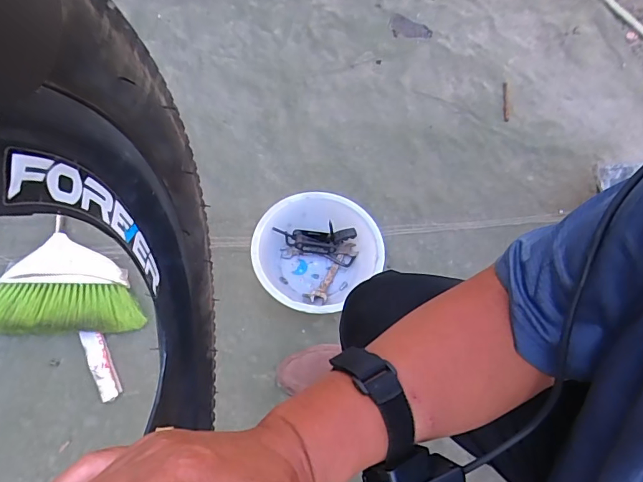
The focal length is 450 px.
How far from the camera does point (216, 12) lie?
1.207 metres

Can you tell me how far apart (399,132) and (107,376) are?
2.585ft

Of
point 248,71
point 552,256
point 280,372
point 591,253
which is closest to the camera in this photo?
point 591,253

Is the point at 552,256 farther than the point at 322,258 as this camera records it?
No

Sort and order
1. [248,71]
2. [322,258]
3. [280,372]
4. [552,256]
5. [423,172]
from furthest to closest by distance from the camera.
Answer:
1. [248,71]
2. [423,172]
3. [322,258]
4. [280,372]
5. [552,256]

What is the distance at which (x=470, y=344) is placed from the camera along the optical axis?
29.7 centimetres

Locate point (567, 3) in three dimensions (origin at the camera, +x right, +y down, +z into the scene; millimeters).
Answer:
(670, -646, 1212)

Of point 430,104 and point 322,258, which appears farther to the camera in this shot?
point 430,104

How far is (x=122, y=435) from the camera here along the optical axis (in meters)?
0.766

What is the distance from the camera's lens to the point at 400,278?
444 mm

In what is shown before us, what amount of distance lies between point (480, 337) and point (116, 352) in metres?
0.704

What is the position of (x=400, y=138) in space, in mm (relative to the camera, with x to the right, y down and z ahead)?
(185, -239, 1038)

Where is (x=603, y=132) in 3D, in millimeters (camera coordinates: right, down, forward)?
(672, -259, 1062)

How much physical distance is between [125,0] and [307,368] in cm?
111.0

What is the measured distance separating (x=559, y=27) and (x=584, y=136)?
34.3cm

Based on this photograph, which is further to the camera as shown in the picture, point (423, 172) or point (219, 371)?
point (423, 172)

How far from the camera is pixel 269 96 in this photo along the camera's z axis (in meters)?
1.106

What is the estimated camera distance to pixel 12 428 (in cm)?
74.6

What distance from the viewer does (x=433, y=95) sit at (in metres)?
1.067

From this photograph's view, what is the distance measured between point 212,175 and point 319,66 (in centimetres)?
39.4

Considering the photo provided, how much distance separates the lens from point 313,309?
0.793 metres

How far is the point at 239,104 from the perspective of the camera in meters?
1.089

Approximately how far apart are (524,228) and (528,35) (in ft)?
1.860
